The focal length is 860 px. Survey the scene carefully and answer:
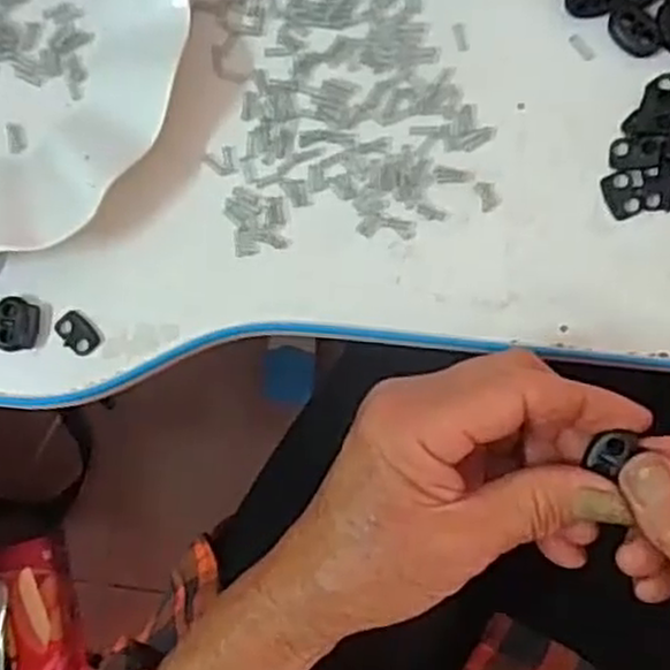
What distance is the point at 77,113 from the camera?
0.355 meters

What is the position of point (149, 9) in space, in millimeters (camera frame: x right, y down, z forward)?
(-74, -128, 353)

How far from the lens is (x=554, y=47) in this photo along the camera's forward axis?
1.170 feet

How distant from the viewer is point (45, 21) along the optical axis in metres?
0.366

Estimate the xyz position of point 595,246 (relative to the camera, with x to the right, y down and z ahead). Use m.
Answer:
(0.102, -0.033, 0.347)

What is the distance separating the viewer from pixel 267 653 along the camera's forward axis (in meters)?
0.308

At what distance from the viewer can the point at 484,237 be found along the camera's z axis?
35.0 centimetres

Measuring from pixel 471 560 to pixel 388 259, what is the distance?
126 millimetres

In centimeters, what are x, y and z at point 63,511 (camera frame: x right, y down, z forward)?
(-31.6, 20.8, 98.1)

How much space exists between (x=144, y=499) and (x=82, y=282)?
76.5cm

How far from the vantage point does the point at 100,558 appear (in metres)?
1.032

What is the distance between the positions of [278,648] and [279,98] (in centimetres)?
21.7

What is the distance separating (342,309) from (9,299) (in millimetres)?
137

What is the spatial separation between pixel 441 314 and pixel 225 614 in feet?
0.468

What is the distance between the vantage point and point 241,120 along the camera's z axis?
1.180ft

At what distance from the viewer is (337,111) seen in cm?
35.8

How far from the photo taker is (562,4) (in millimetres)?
357

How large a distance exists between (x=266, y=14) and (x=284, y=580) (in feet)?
0.745
